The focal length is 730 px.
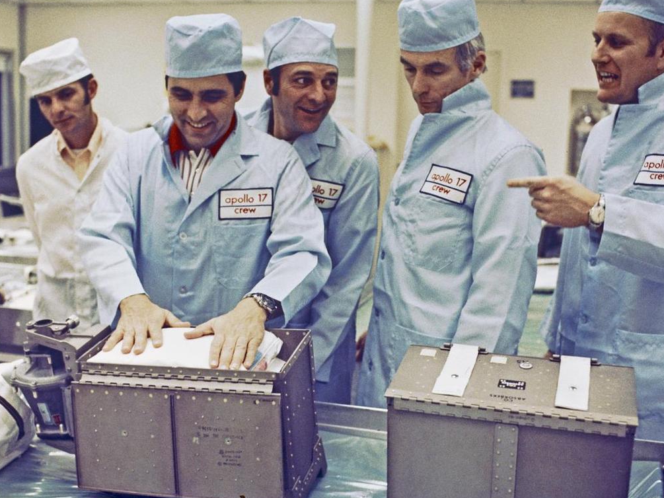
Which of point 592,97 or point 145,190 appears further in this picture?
point 592,97

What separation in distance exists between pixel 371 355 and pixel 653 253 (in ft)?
2.40

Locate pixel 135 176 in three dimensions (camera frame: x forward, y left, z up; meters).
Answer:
(1.71, 0.46, 0.17)

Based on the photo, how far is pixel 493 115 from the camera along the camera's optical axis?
5.58 feet

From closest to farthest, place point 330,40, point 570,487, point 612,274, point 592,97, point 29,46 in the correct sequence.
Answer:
point 570,487
point 612,274
point 330,40
point 29,46
point 592,97

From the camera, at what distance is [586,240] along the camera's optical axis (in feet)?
5.68

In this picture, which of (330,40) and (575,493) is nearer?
(575,493)

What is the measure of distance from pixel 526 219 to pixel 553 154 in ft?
16.9

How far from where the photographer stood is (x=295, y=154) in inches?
69.4

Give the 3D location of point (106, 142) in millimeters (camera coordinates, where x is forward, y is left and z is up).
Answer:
(2495, 770, 364)

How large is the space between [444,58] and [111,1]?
5.93 m

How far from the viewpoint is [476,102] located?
1687 millimetres

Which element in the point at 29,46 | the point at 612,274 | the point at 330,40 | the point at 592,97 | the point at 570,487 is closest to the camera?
the point at 570,487

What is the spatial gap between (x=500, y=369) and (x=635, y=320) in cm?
51

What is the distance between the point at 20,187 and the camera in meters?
2.54

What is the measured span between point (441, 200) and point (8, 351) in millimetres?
2127

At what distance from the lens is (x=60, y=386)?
4.62 ft

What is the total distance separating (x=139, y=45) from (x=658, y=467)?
260 inches

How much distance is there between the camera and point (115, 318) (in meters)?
1.57

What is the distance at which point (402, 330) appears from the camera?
67.9 inches

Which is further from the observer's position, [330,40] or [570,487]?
[330,40]

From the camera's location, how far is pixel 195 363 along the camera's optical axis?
123cm

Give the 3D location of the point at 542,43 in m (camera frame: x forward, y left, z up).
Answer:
(6.33, -1.81, 1.77)
